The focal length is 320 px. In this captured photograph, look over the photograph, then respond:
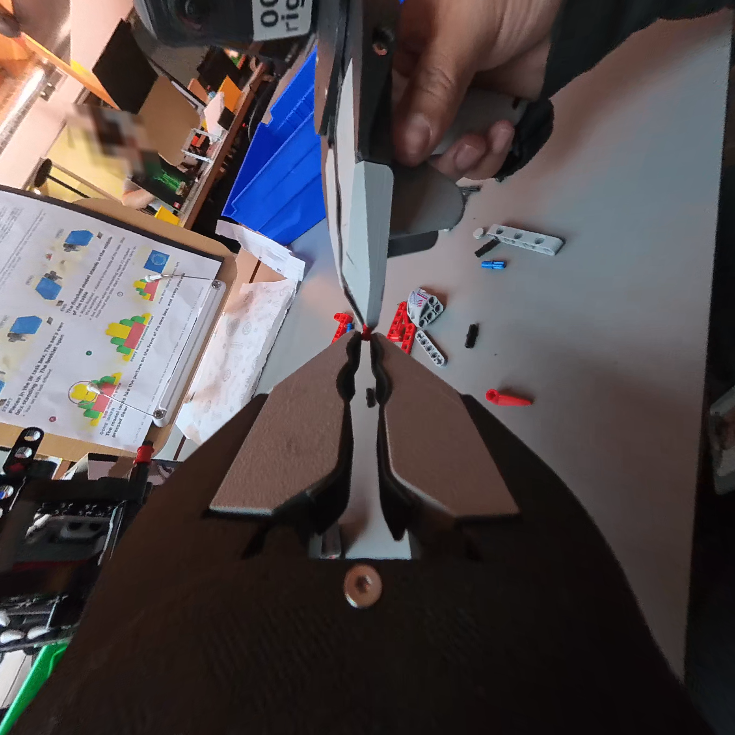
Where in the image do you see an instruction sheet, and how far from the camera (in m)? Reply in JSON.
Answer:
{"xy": [82, 314], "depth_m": 0.410}

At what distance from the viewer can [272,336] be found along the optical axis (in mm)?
421

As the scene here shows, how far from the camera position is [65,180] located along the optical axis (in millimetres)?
3631

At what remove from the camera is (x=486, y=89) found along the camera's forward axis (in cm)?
15.8

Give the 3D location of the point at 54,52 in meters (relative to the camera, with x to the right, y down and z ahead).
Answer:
(-4.364, -4.377, 4.381)

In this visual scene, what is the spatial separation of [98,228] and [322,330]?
14.40 inches

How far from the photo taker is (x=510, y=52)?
0.454 ft

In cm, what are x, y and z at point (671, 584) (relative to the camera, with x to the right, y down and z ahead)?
(11.0, 7.9, 11.6)

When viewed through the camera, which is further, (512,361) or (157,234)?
(157,234)

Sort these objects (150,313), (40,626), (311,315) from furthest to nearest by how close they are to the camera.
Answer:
(150,313) → (311,315) → (40,626)

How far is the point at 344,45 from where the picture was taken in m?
0.130

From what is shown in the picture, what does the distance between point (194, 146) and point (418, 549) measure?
2236mm

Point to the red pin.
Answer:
[365,334]

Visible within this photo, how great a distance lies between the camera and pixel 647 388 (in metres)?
0.141

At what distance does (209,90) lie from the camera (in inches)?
134.24

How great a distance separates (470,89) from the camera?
6.19 inches

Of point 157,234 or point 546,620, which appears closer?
point 546,620

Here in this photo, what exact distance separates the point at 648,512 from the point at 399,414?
119mm

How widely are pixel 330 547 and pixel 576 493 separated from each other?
157 mm
